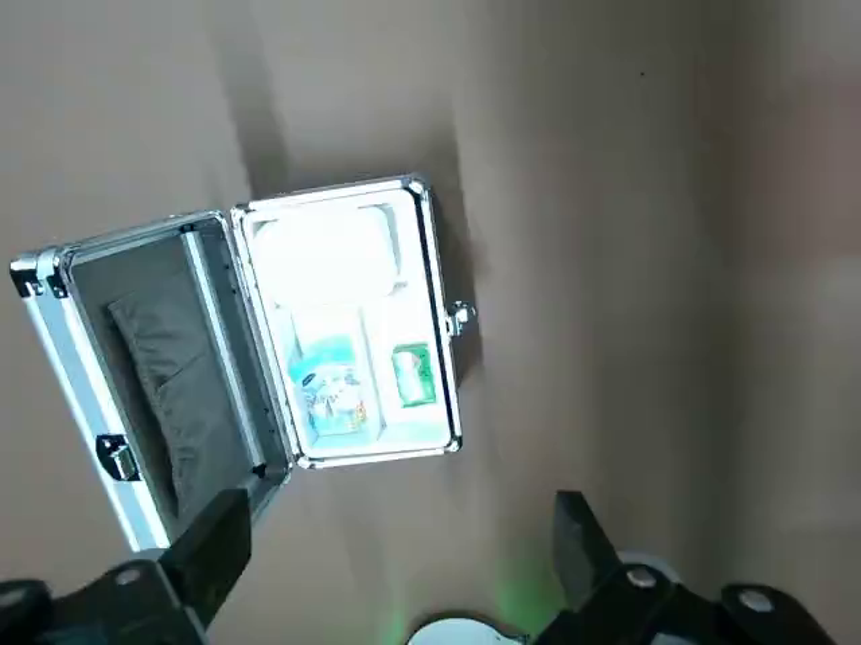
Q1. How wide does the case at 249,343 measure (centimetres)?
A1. 27.9 cm

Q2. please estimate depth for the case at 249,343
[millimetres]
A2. 468 mm

